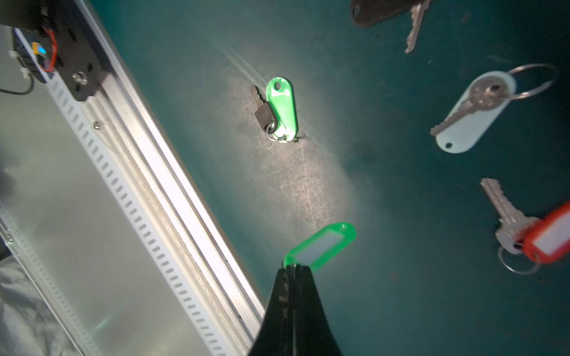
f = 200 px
The point at column 123, row 219 lies at roughly 273 mm from the camera.
The camera sees the point at column 471, row 147 at a depth of 129 mm.
Measured point to point, the point at column 237, row 325 and the point at column 488, row 109 are 309 mm apart.
